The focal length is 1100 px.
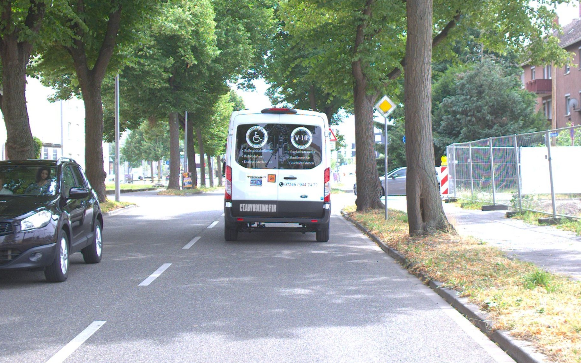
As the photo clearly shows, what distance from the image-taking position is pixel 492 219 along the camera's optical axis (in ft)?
88.4

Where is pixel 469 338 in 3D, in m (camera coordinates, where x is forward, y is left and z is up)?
(9.61, -1.56, -1.36)

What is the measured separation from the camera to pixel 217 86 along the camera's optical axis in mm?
72862

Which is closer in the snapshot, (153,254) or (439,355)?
(439,355)

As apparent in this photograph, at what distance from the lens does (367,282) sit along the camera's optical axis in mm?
14126

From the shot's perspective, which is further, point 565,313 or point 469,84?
point 469,84

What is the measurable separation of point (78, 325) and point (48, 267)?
4060mm

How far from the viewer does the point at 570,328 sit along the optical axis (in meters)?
8.96

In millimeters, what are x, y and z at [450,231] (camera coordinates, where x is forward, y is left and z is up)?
(18799, -2745, -856)

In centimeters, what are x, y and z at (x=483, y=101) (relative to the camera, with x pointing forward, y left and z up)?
(5828, -1026, 420)

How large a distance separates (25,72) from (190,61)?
32249 millimetres

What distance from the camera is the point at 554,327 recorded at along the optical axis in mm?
8973

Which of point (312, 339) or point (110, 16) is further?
point (110, 16)

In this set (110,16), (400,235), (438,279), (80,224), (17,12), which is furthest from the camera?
(110,16)

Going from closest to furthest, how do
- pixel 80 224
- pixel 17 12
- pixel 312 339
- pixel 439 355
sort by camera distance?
pixel 439 355
pixel 312 339
pixel 80 224
pixel 17 12

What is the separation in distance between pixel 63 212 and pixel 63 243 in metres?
0.42

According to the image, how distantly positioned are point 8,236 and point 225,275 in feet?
9.63

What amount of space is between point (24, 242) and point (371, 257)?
6.34 m

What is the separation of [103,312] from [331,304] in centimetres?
244

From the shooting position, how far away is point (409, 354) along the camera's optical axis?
28.7 ft

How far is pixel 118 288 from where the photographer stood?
1327 centimetres

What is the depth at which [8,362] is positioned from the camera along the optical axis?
27.2ft

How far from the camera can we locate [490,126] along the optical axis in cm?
5828
